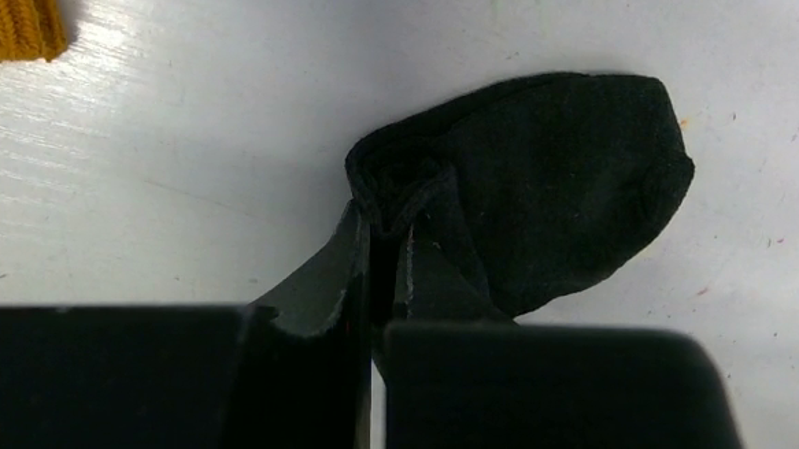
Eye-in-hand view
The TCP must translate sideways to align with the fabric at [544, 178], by 47mm to the right.
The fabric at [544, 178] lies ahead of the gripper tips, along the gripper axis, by 23mm.
